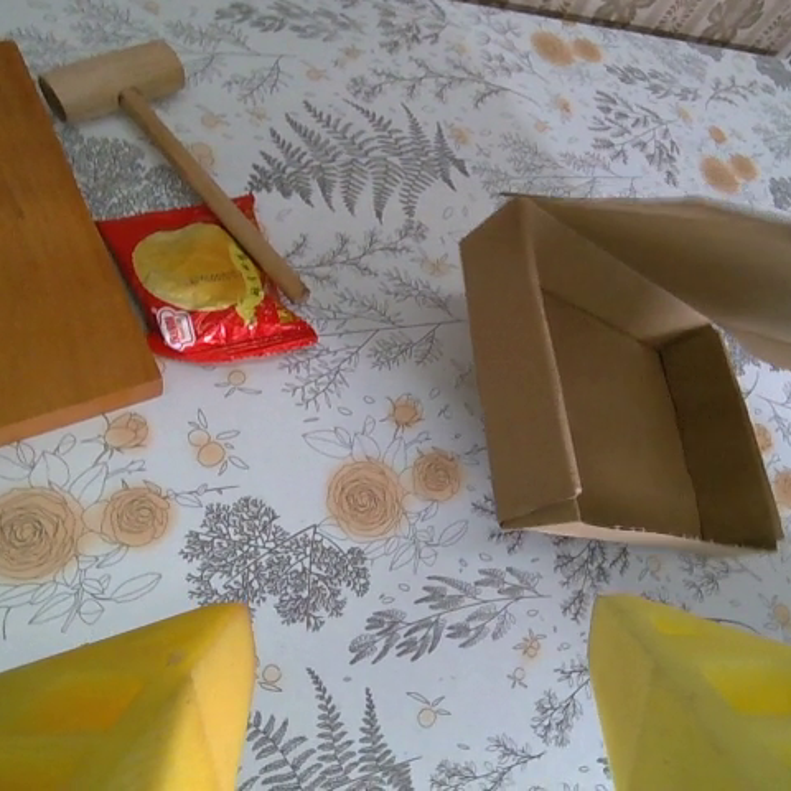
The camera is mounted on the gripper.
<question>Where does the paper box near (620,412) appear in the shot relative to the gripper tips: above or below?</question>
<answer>above</answer>
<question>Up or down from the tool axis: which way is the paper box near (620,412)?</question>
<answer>down</answer>
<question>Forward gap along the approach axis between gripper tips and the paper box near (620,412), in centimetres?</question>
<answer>26.1</answer>
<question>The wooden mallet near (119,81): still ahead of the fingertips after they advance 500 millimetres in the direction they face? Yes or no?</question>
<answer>no</answer>
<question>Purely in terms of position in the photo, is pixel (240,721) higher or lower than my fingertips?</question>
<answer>lower</answer>
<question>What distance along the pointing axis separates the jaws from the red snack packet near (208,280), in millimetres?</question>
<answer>235</answer>
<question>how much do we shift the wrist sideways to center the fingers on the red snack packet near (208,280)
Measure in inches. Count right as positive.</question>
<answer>-4.0</answer>
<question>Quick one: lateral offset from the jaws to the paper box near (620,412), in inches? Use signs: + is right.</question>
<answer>+4.7</answer>
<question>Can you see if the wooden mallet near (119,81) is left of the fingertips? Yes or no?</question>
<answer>yes</answer>
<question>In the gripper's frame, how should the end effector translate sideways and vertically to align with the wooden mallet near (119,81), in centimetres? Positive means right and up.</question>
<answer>(-16.0, +7.5)</answer>
